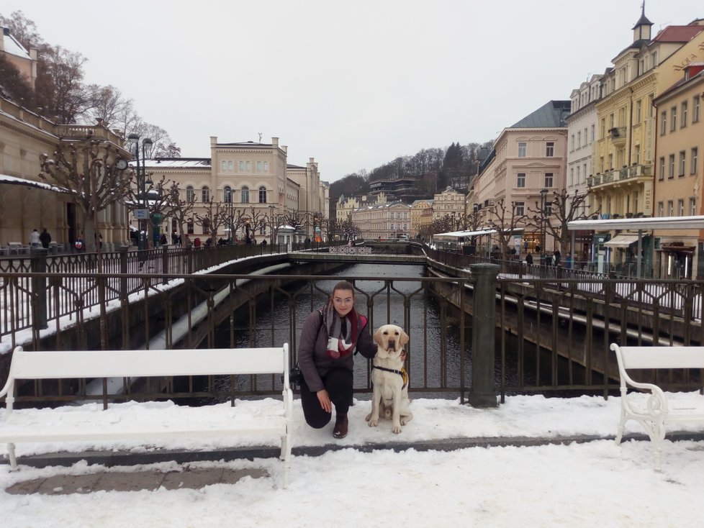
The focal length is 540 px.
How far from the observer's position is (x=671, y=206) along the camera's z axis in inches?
1284

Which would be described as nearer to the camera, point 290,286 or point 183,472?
point 183,472

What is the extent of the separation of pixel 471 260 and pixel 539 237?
25.1 metres

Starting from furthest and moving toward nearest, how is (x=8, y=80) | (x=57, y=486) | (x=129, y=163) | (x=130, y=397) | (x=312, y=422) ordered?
(x=129, y=163)
(x=8, y=80)
(x=130, y=397)
(x=312, y=422)
(x=57, y=486)

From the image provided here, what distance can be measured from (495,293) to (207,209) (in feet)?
248

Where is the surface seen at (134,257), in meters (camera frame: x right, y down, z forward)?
(-8.35, -0.26, 20.56)

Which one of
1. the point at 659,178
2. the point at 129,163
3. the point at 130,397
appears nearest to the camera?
the point at 130,397

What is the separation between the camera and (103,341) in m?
6.50

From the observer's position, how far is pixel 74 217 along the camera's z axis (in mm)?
37812

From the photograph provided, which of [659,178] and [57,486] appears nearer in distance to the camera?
[57,486]

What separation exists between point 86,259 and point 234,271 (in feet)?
56.4

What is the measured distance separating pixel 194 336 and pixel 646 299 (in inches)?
548

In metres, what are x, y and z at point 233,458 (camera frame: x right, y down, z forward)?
(-0.93, 1.54, 4.23)

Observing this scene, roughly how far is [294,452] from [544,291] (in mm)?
3145

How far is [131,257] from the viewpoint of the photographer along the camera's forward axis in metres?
18.4

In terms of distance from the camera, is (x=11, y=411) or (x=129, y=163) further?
(x=129, y=163)

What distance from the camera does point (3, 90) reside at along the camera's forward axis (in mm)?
38969

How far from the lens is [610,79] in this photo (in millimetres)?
43219

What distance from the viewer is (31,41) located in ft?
173

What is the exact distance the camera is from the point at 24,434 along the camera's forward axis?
3.57m

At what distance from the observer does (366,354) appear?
4684mm

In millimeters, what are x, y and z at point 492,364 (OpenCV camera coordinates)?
(1365, 979, 5227)

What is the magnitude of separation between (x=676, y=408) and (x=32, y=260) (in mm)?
8471
